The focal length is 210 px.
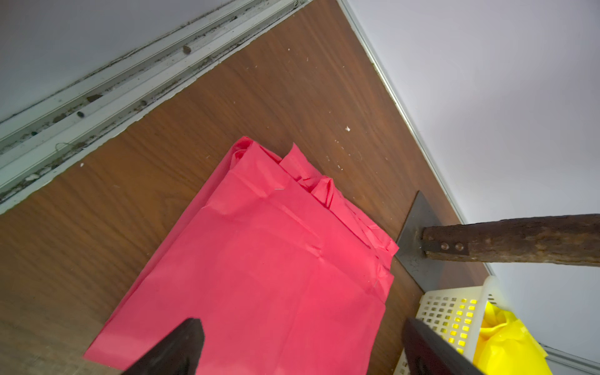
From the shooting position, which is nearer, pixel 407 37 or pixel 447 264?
pixel 407 37

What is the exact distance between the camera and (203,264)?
197 millimetres

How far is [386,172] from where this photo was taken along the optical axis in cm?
38.6

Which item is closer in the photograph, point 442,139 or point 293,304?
point 293,304

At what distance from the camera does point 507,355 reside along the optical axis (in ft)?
1.03

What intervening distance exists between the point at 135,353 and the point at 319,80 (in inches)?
14.27

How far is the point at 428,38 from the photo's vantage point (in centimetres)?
35.0

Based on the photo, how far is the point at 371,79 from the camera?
0.39 metres

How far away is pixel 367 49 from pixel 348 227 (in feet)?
1.09

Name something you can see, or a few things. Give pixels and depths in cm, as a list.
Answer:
- flat grey metal plate (418, 227): 41.0 cm

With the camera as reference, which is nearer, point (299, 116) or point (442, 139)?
point (299, 116)

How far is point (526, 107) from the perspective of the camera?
332mm

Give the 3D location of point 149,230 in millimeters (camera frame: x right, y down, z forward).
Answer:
(-137, 26, 191)

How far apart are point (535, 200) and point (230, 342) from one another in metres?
0.58

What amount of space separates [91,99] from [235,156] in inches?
5.40

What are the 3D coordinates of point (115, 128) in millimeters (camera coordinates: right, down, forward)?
(-171, -62, 194)

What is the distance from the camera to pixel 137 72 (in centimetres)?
22.1

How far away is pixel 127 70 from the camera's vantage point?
0.706 feet
